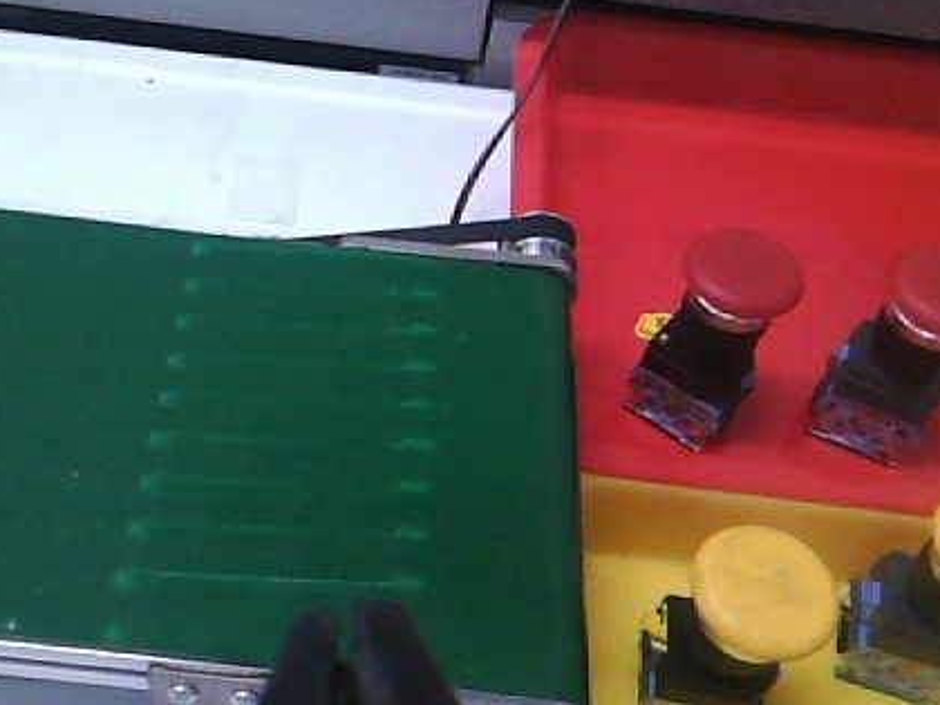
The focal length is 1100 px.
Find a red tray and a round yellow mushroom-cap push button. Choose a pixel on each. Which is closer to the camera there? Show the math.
Red tray: at (668, 130), depth ≈ 51.6 cm
Round yellow mushroom-cap push button: at (762, 587), depth ≈ 28.8 cm
Comparison: 28.8 < 51.6
Answer: round yellow mushroom-cap push button
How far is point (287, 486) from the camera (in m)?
0.31
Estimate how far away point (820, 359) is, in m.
0.44
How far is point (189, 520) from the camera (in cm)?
29.9
